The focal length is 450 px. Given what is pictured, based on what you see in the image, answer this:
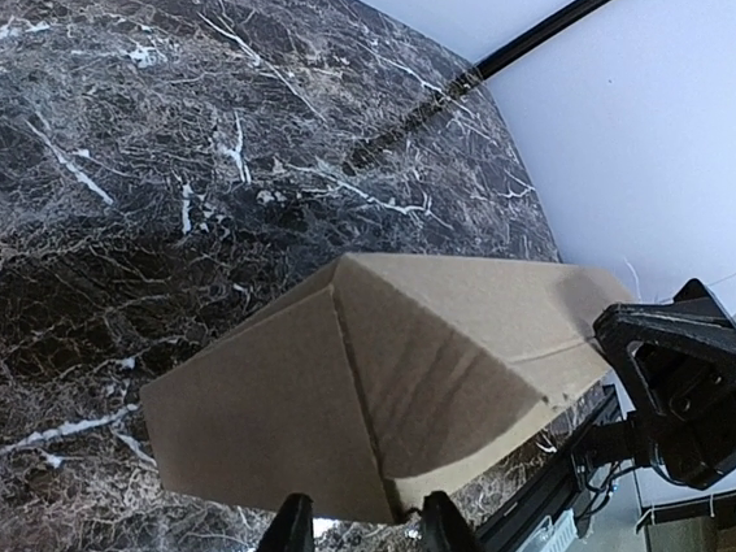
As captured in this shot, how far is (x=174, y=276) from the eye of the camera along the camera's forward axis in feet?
0.867

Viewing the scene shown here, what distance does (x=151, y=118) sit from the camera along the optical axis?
0.287m

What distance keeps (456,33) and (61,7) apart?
0.718 m

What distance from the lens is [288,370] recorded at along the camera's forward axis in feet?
0.393

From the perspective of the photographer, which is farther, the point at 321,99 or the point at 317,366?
the point at 321,99

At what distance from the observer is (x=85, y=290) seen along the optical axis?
220mm

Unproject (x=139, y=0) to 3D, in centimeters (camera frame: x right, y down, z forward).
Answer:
(-20.3, -24.6, 30.9)

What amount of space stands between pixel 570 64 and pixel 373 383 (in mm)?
930

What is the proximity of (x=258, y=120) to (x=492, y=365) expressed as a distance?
334 mm

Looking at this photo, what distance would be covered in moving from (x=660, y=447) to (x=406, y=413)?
0.171m

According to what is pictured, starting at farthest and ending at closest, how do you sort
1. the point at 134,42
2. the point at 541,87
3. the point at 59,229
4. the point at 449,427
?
the point at 541,87, the point at 134,42, the point at 59,229, the point at 449,427

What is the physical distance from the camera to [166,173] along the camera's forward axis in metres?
0.283

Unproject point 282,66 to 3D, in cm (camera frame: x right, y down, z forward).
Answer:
(-8.6, -21.0, 41.0)

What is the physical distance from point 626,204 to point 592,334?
2.284ft

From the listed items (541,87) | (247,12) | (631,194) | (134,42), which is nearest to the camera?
(134,42)

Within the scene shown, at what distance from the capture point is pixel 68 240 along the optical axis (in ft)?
0.722

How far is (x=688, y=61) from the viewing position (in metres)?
0.619

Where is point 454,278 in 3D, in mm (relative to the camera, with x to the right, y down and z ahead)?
(25, 1, 127)

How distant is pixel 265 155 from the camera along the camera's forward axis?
354 millimetres

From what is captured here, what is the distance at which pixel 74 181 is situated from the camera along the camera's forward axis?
233mm

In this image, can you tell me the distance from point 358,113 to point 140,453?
0.397 meters

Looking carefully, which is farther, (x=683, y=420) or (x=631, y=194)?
(x=631, y=194)
